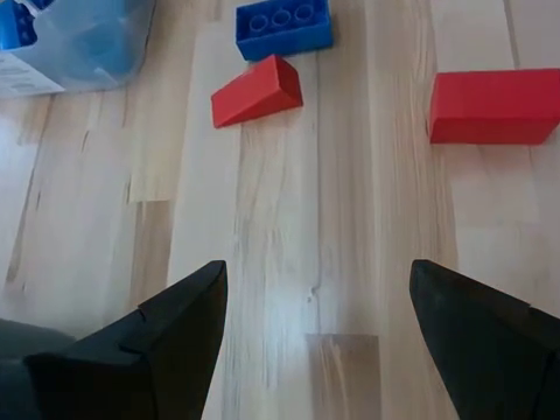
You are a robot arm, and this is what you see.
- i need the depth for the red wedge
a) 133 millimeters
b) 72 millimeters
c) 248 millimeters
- c
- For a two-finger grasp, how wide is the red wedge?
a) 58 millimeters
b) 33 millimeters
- b
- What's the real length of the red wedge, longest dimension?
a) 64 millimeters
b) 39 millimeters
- a
